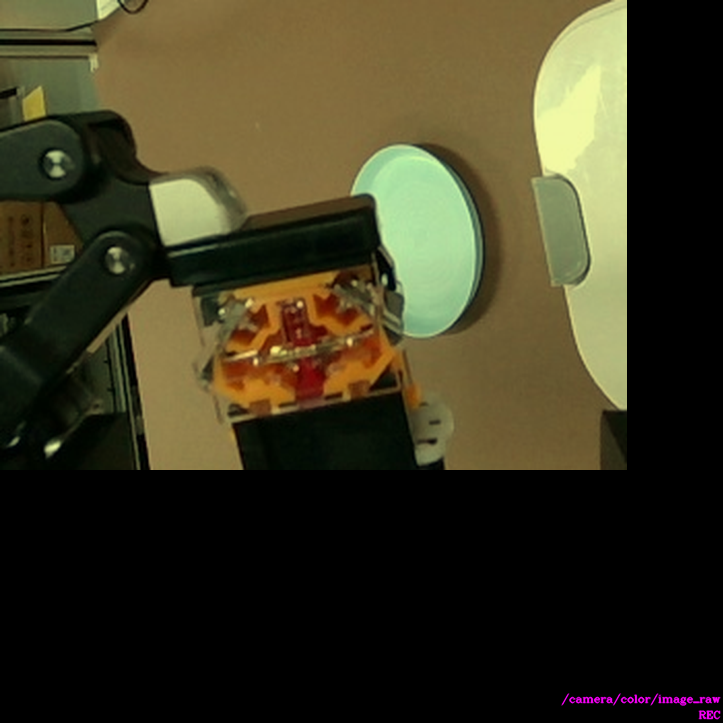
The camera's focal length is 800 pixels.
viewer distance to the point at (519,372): 69 cm
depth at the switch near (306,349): 21 cm
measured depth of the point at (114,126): 24 cm
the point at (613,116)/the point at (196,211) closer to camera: the point at (196,211)
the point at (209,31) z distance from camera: 105 cm
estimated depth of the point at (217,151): 107 cm
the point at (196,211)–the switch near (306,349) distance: 5 cm
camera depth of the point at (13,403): 21 cm
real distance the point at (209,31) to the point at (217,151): 16 cm
